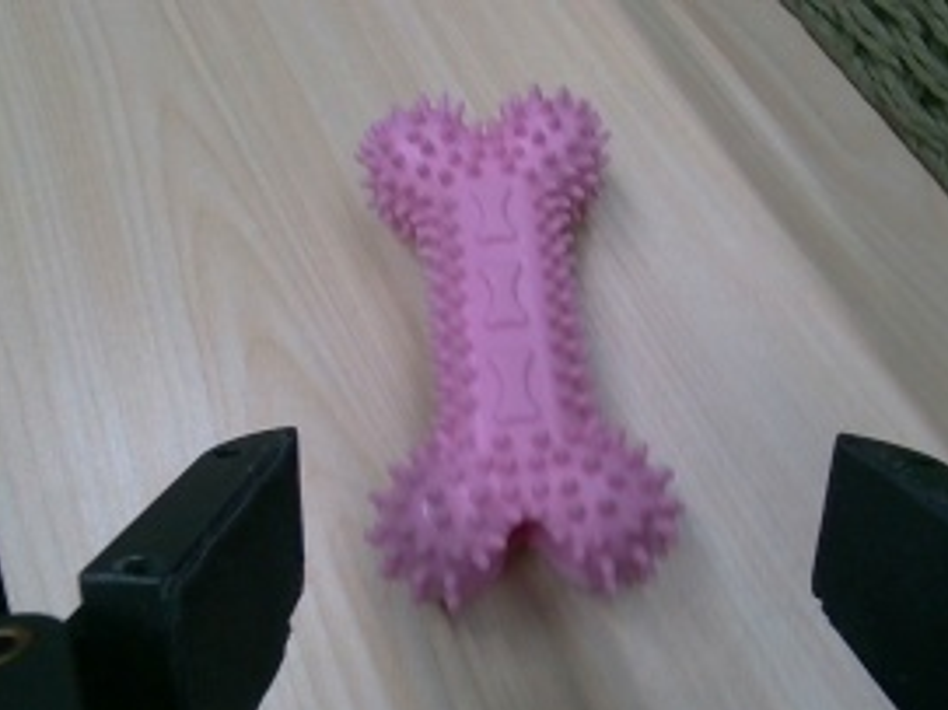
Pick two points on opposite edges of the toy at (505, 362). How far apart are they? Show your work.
True size ≈ 9.4 cm
Edge pixels: (479, 125), (526, 538)
Size in pixels = √((526 - 479)² + (538 - 125)²) = 416 px
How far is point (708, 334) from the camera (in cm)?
18.1
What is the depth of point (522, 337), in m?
0.15
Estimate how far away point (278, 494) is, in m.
0.09
